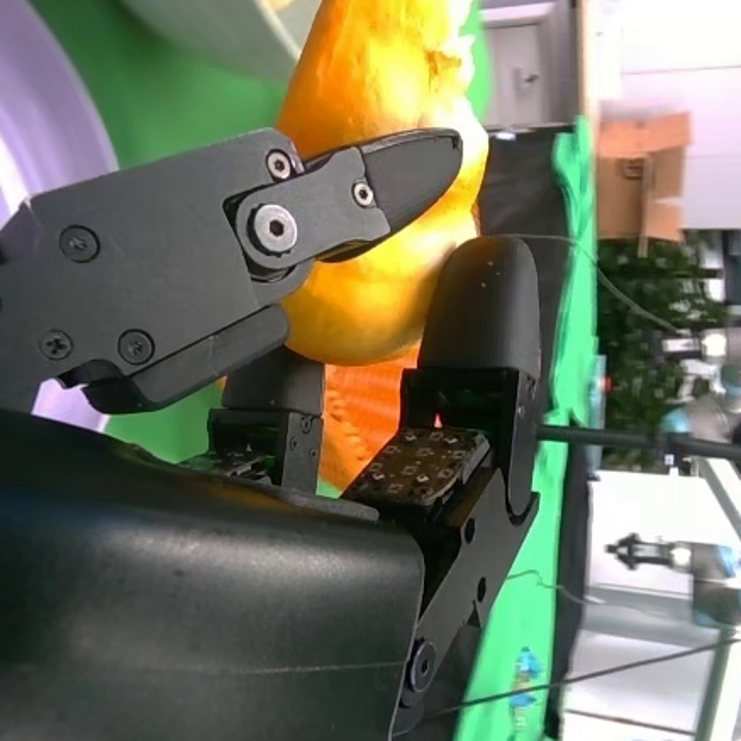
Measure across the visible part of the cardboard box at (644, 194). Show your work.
Physical size ~ 43.2 cm
Edges: (644, 117), (644, 241)
Size in the image = 241 - 117 = 124 px
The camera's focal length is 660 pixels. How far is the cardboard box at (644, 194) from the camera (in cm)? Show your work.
Depth = focal length * physical size / size in the image = 660 * 43.2 / 124 = 229.9 cm
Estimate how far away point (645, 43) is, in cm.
221.0
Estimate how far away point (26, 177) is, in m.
0.23
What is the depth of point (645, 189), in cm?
231.1
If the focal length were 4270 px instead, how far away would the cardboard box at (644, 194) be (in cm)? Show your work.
Depth = focal length * physical size / size in the image = 4270 * 43.2 / 124 = 1487.6 cm
